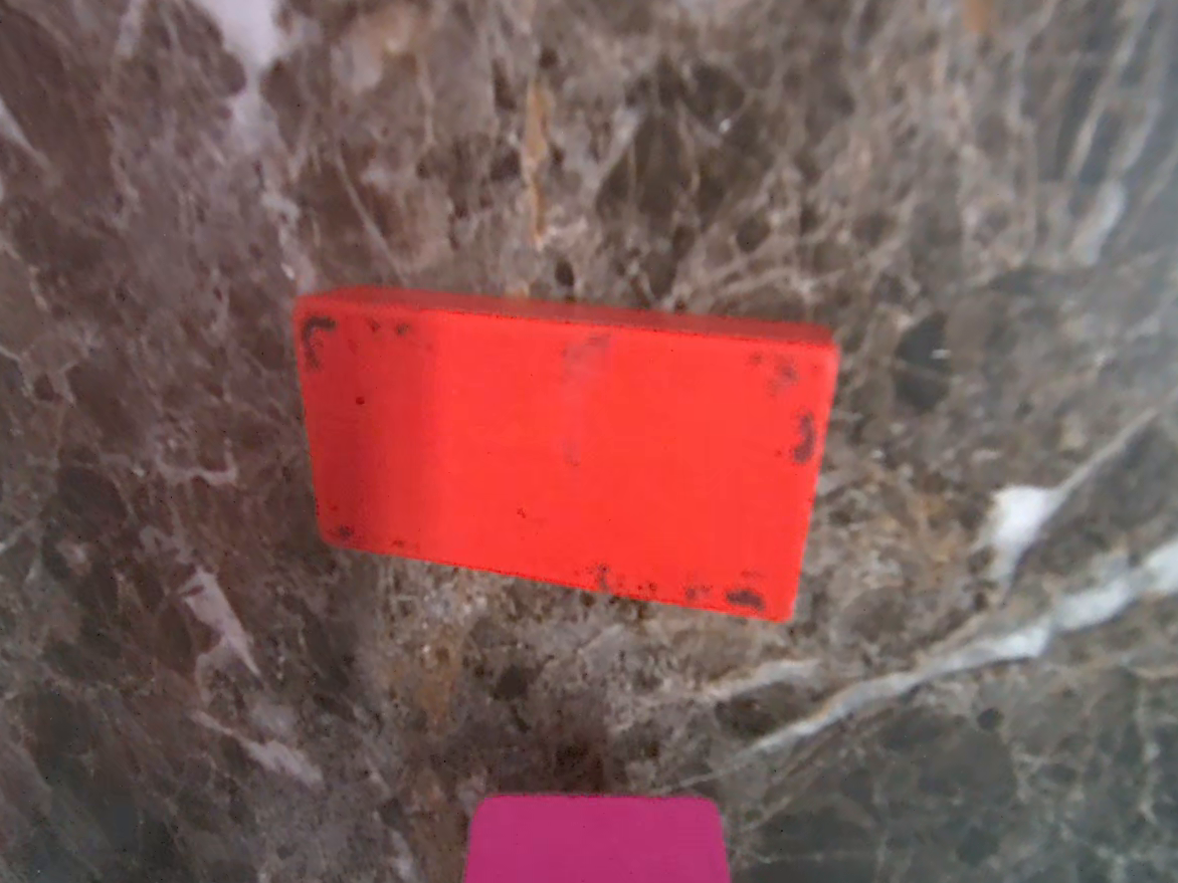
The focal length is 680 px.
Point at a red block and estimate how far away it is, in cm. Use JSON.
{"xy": [576, 445], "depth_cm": 7.7}
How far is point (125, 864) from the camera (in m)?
0.160
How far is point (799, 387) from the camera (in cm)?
6.8
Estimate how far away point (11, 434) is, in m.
0.116
